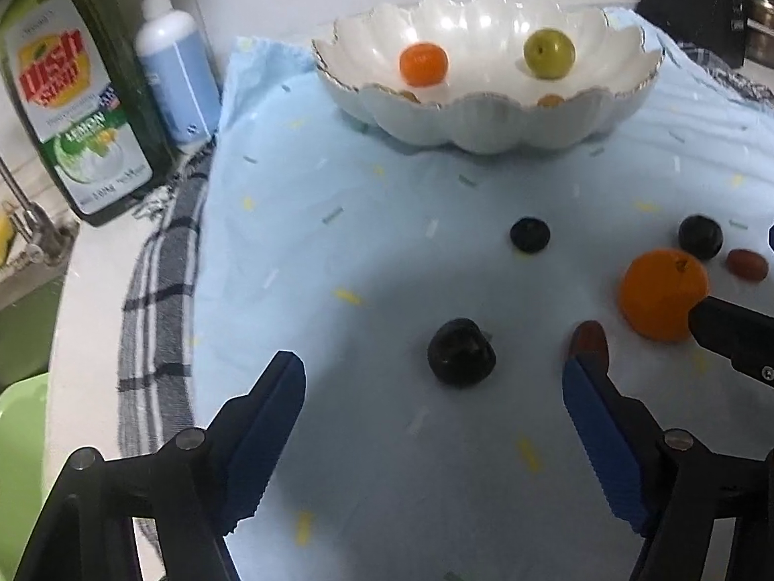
Is the dark plum wider than a width of 0.6 in?
Yep.
Moving the dark plum toward the blue cloth seen at x=371, y=497: up or down, as seen in the picture?
Down.
